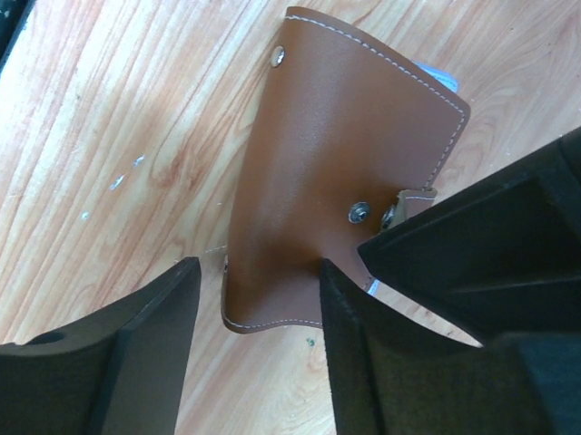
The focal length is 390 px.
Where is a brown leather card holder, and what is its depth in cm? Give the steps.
Position in the image: (359, 124)
Edge pixels: (282, 325), (384, 45)
Apparent size = sqrt((384 - 282)^2 + (325 - 45)^2) = 298 px
Physical size: about 11.0 cm
Distance from the camera = focal length * physical size / apparent size = 390 * 11.0 / 298 = 14.4 cm
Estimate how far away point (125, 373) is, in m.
0.076
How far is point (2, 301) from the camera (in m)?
0.140
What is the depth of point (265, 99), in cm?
13.6
